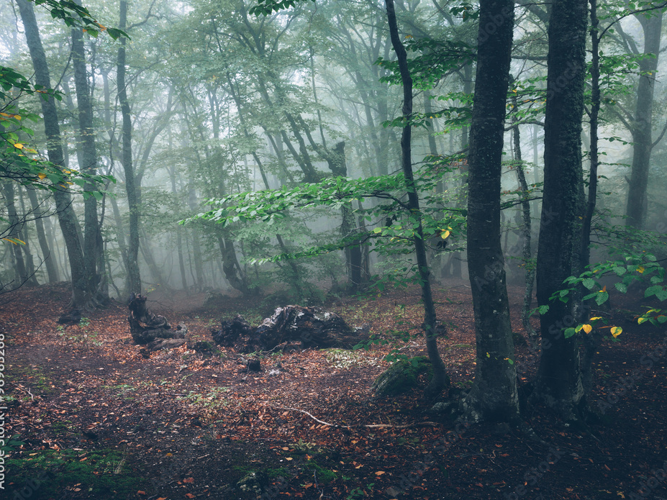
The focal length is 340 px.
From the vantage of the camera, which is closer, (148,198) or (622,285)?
(622,285)

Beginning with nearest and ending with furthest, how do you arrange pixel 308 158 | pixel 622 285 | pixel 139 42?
1. pixel 622 285
2. pixel 308 158
3. pixel 139 42

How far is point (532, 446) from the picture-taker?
4.01 metres

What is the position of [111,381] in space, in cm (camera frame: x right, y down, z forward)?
(-434, 258, 677)

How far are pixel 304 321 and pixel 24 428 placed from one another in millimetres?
6350

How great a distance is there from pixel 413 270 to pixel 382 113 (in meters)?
15.8

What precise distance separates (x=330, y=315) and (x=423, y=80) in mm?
7021

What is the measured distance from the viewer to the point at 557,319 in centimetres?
429

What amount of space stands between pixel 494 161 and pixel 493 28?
1.56 metres

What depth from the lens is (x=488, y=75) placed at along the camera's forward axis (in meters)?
4.04

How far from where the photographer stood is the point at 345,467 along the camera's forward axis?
13.4ft

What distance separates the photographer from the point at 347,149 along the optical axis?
24.0 meters

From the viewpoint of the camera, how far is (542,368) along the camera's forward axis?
4.56 metres

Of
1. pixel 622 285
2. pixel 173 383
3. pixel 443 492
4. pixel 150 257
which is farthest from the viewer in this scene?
pixel 150 257

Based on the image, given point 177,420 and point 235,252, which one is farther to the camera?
point 235,252

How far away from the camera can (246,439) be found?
4.82 meters

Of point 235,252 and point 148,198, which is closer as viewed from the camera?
point 148,198

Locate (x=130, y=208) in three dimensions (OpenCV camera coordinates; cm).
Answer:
(-831, -168, 1416)

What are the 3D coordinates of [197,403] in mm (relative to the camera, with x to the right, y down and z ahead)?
(-2359, 2669, 5971)

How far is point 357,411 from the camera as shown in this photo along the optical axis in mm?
5400

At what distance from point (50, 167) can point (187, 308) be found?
14.2m

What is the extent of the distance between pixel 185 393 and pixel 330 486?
152 inches

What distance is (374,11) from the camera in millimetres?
14908
